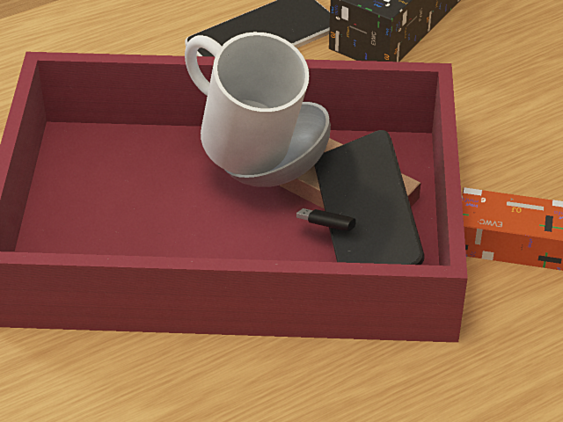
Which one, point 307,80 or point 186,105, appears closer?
point 307,80

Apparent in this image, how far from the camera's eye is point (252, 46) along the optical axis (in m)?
1.14

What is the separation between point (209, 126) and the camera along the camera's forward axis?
115.2 centimetres

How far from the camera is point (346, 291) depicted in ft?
3.50

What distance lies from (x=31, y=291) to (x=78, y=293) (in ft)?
0.12

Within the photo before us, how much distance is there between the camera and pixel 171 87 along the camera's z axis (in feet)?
4.12

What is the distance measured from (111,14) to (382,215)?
41.9 cm

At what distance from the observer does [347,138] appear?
1.27 metres

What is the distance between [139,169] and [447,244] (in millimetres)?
304

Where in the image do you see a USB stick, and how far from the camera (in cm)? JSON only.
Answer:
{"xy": [327, 219], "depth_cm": 115.1}

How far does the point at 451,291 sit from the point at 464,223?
102 mm

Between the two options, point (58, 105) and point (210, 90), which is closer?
point (210, 90)

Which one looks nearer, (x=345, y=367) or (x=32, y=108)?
(x=345, y=367)

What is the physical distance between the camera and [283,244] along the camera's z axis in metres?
1.18

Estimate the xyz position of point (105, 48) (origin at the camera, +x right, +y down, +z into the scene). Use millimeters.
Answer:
(-174, -160, 1373)

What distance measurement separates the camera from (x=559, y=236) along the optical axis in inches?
44.85

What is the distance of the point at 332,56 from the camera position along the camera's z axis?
1365 mm

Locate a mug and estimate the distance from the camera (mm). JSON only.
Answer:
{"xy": [252, 83], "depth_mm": 1191}

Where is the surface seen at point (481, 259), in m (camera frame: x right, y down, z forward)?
(0.168, 0.041, 1.170)
